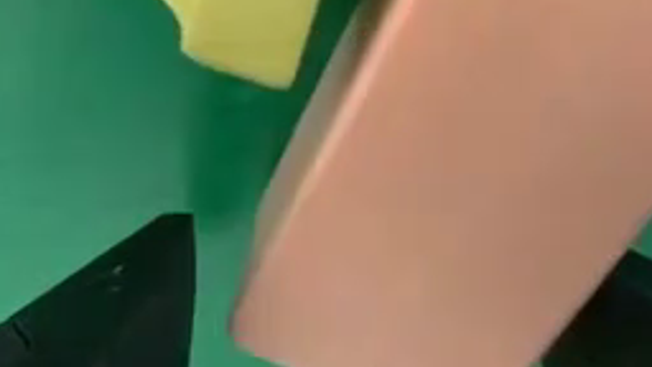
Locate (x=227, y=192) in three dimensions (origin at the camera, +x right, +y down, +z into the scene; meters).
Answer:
(-0.013, 0.001, 0.109)

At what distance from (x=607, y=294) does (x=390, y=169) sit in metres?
0.03

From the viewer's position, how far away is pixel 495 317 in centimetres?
8.4

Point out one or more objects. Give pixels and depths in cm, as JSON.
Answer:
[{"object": "tan-pink block", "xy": [538, 177], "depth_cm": 7.6}]

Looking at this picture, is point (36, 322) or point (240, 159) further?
point (240, 159)

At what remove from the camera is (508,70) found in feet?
0.23

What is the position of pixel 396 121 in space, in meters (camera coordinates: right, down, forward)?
(0.006, -0.006, 0.075)

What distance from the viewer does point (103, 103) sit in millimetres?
102

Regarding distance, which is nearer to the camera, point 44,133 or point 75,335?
point 75,335

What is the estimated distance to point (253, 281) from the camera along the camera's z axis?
85mm

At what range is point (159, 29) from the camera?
0.10 metres

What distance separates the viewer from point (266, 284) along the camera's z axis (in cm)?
8.4

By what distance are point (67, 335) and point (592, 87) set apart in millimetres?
50

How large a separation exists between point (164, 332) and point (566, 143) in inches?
1.74

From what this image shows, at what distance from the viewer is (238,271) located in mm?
118

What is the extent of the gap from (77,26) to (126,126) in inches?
0.56

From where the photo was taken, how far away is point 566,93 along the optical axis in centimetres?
7.2
